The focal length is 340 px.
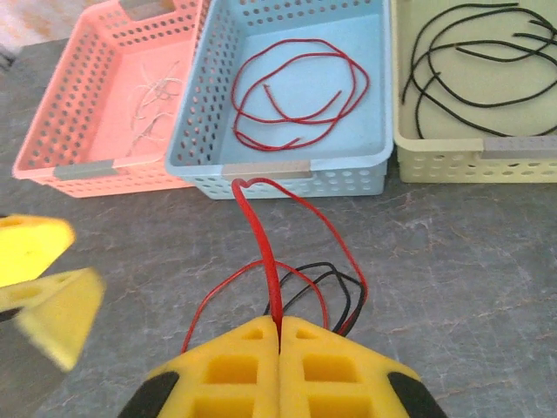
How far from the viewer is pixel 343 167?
26.8cm

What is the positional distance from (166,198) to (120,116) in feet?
0.588

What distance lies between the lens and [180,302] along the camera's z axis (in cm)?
35.3

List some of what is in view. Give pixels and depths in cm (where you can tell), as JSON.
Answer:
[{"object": "looped black cable", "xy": [337, 274]}, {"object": "thin red cable", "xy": [259, 231]}, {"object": "blue plastic basket", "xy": [265, 170], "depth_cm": 28.8}]

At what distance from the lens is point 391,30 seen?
1.037 feet

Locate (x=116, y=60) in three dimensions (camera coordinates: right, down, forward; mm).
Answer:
(-269, -236, 546)

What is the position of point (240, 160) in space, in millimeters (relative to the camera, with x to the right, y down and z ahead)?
(-49, -54, 404)

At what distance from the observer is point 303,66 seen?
1.442 ft

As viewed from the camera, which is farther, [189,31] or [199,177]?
[189,31]

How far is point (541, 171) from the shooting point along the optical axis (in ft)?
0.921

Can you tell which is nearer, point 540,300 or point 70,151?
point 540,300

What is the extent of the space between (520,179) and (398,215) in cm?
10.9

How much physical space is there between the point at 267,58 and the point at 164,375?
0.465 m

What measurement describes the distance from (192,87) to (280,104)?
0.362 ft

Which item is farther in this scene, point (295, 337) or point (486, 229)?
point (486, 229)

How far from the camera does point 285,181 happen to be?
1.046 feet

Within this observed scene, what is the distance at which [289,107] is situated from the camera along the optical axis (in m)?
0.417

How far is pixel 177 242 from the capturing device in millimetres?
385
